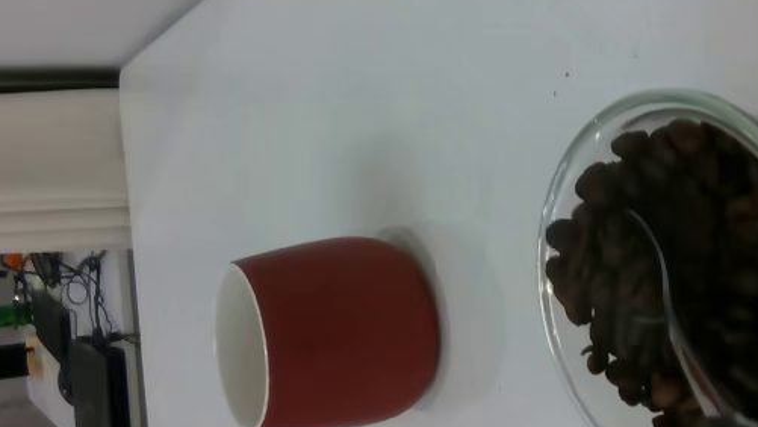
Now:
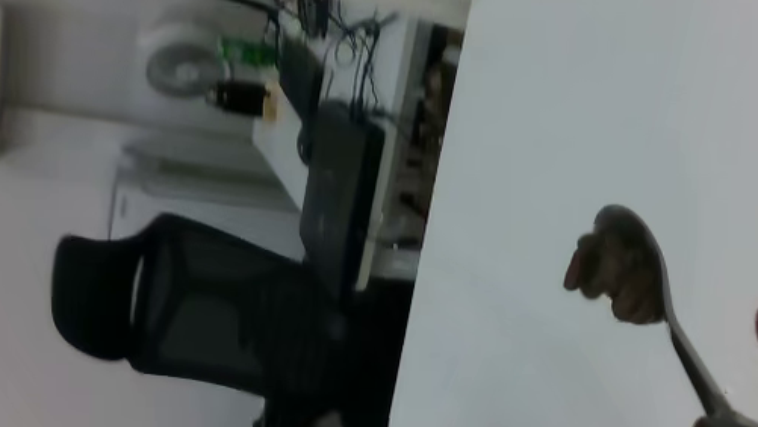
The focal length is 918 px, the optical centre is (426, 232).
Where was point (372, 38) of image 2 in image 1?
[96, 272]
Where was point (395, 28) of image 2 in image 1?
[109, 258]
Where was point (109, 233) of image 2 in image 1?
out of view
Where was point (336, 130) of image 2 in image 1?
[85, 364]
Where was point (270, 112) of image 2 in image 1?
[36, 367]
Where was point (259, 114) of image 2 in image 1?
[26, 372]
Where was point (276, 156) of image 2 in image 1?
[51, 408]
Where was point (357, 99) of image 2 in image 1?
[96, 329]
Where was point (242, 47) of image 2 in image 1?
out of view
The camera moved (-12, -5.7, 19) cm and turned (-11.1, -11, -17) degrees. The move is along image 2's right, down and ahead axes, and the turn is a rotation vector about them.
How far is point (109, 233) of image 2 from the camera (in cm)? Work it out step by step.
In image 1: out of view, so can't triangulate
Estimated depth: about 307.4 cm
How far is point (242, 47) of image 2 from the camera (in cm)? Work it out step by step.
In image 1: out of view, so can't triangulate
Estimated depth: about 236.0 cm
